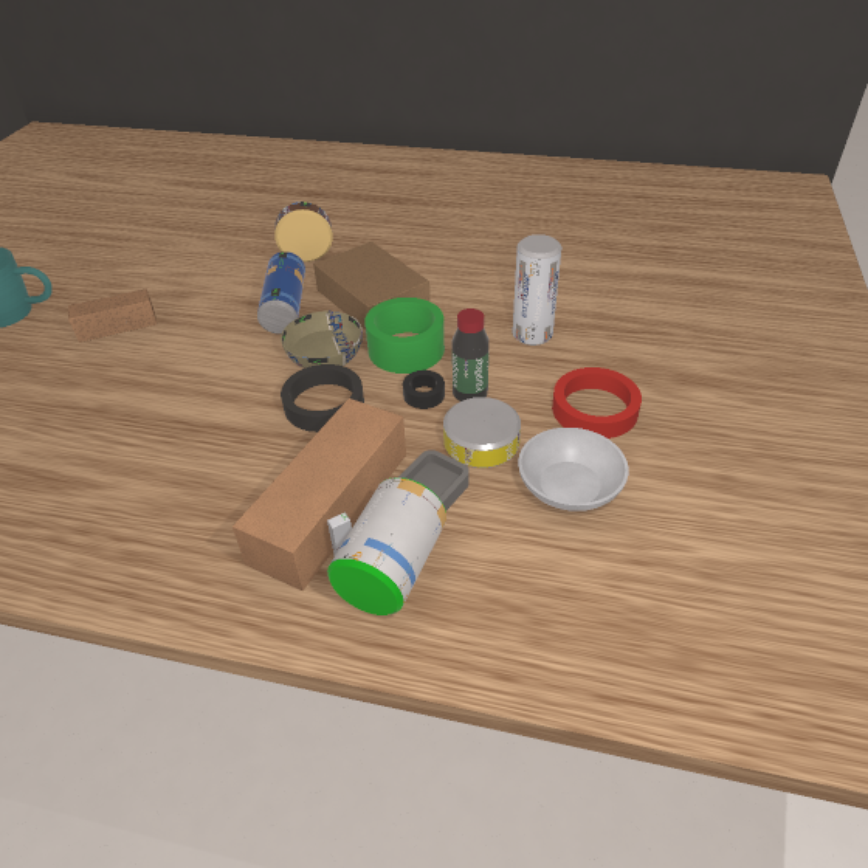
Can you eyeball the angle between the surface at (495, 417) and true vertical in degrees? 90
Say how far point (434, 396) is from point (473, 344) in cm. 8.1
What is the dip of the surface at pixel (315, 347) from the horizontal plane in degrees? 0
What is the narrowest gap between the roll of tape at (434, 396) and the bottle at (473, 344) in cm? 1.0
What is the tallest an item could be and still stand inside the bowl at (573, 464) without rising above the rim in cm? 2.8
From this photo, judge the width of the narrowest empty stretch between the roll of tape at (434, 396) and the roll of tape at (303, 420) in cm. 4.7
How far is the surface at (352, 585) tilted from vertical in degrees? 0
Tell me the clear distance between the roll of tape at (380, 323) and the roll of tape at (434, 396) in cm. 2.0
